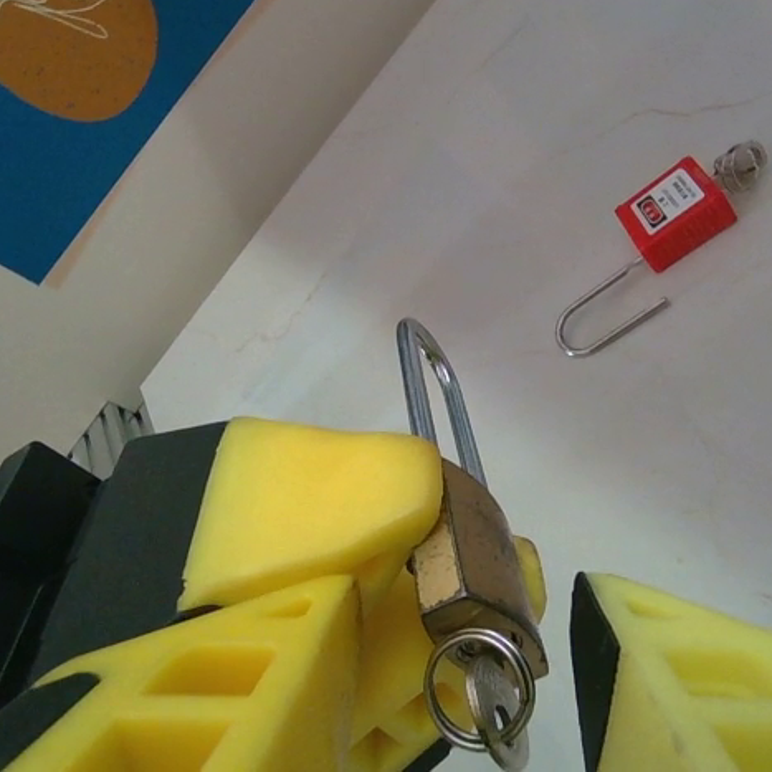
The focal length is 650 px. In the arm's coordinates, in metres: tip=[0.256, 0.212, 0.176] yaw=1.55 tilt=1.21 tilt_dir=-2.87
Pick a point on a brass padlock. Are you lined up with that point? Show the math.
Brass padlock: pixel (460, 549)
Where the gripper would land, going straight down: (468, 607)
Offset right in the image: about 0.005 m
Offset up in the image: about 0.005 m
Image right, in the arm's axes = (cos(yaw), sin(yaw)) = (cos(1.55), sin(1.55)) = (0.021, 1.000)
Image up, in the arm's axes = (-sin(yaw), cos(yaw)) = (-1.000, 0.021)
Move = offset right * image right + offset up * image up = 0.005 * (0.021, 1.000) + 0.005 * (-1.000, 0.021) = (-0.005, 0.005) m
Target = tip + move = (0.256, 0.212) + (-0.005, 0.005) = (0.251, 0.217) m
Length of the move = sqrt((-0.005)^2 + 0.005^2) = 0.007 m
Lined up (within 0.02 m)? 0.007 < 0.02, so yes
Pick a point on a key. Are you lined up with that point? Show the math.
Key: pixel (505, 723)
Where the gripper would land, going straight down: (468, 607)
Offset right in the image: about 0.002 m
Offset up in the image: about -0.015 m
Image right, in the arm's axes = (cos(yaw), sin(yaw)) = (cos(1.55), sin(1.55)) = (0.021, 1.000)
Image up, in the arm's axes = (-sin(yaw), cos(yaw)) = (-1.000, 0.021)
Move = offset right * image right + offset up * image up = 0.002 * (0.021, 1.000) + (-0.015) * (-1.000, 0.021) = (0.015, 0.002) m
Target = tip + move = (0.256, 0.212) + (0.015, 0.002) = (0.271, 0.214) m
Length of the move = sqrt(0.015^2 + 0.002^2) = 0.015 m
Lined up (within 0.02 m)? 0.015 < 0.02, so yes
